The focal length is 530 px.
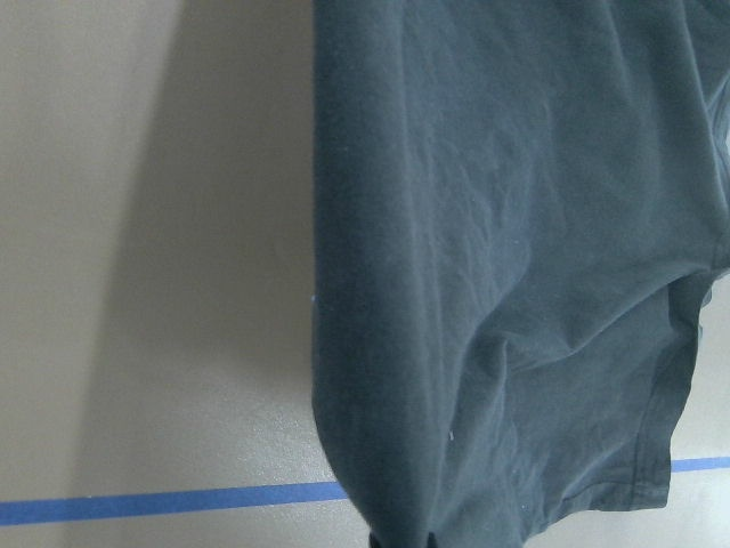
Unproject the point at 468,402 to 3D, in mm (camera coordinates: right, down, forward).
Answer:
(51, 62, 264)

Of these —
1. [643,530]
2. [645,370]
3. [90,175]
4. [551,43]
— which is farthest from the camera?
[643,530]

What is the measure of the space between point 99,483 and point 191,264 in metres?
0.099

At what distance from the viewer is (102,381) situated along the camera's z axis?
21.5cm

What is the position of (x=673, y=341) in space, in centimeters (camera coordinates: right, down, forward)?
(21.8, 4.6, 37.5)

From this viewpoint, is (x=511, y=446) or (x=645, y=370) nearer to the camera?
(x=511, y=446)

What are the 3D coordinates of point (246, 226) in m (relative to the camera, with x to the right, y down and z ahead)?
(-0.051, -0.021, 0.227)

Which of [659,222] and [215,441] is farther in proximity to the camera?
[659,222]

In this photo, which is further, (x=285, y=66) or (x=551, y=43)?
(x=551, y=43)

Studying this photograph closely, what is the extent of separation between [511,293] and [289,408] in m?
0.133

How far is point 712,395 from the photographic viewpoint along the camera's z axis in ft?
1.395

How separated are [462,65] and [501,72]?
0.087 ft

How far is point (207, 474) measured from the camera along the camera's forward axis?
0.791 feet

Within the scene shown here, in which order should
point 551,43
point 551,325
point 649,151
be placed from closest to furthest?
point 551,43 → point 551,325 → point 649,151

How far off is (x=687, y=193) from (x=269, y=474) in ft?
1.030

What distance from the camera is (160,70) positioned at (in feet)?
0.671

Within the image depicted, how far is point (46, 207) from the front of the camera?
19.6 cm

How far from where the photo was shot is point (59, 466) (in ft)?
0.700

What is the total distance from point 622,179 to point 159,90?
0.262m

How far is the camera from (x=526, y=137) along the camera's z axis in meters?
0.282

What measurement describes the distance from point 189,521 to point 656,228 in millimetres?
320

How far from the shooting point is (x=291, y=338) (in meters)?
0.247

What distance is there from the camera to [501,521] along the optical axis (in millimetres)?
301
